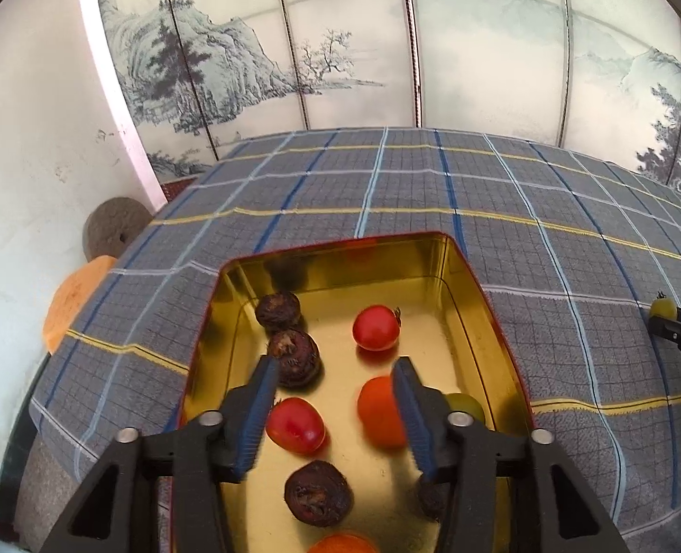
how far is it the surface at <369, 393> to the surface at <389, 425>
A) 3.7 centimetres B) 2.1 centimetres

B)

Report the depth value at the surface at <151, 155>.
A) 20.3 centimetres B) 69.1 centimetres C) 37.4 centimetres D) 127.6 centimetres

D)

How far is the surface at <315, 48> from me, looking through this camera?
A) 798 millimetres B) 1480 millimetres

A)

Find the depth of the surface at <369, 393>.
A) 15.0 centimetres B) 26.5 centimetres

A)

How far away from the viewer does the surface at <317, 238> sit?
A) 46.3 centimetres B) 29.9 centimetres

B)

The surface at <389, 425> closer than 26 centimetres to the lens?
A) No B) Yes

B)

